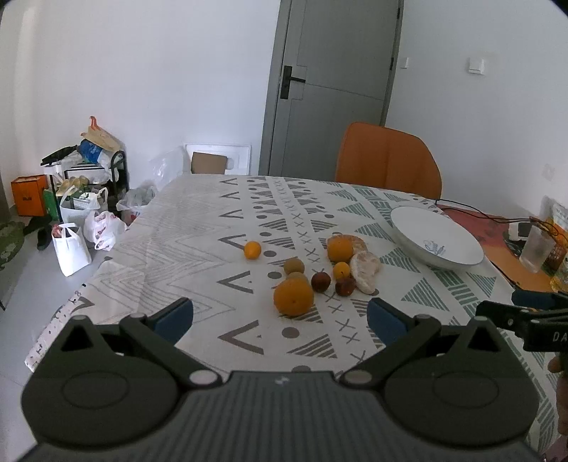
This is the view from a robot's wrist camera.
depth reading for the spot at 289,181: 0.648 m
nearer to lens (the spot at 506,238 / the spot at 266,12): the spot at 506,238
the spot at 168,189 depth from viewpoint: 0.537 m
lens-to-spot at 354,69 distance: 1.536 m
